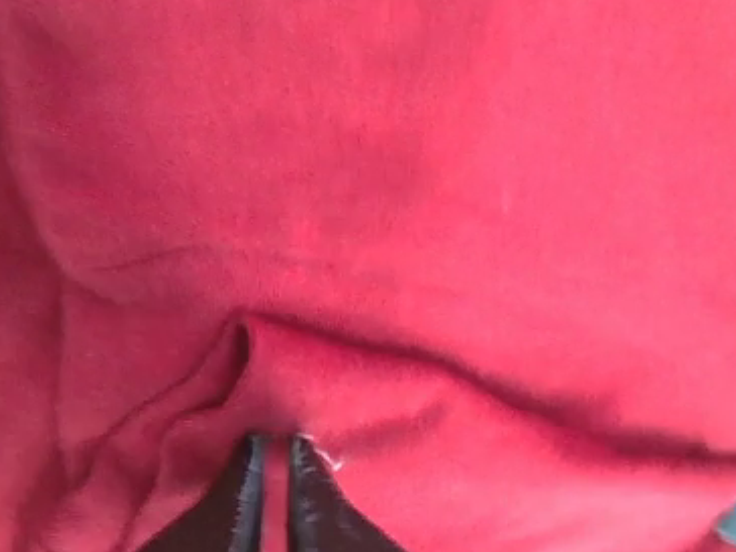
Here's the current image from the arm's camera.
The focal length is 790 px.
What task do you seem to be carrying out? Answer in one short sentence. I seem to be handling a piece of red fabric, perhaps to grasp, fold or straighten it.
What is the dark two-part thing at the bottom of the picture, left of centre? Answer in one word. Gripper
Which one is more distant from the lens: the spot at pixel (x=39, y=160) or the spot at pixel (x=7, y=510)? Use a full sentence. Comparing the spot at pixel (x=7, y=510) and the spot at pixel (x=39, y=160), the more distant object is the spot at pixel (x=7, y=510).
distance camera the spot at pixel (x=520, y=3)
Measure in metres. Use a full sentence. The scene depth at the spot at pixel (x=520, y=3) is 0.132 m.
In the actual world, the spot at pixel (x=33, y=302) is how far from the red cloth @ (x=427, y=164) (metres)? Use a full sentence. The direct distance between the spot at pixel (x=33, y=302) and the red cloth @ (x=427, y=164) works out to 0.068 m.
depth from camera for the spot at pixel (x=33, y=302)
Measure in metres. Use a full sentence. The estimated depth of the spot at pixel (x=33, y=302) from the camera is 0.122 m.
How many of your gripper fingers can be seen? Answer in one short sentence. Two gripper fingers can be seen.
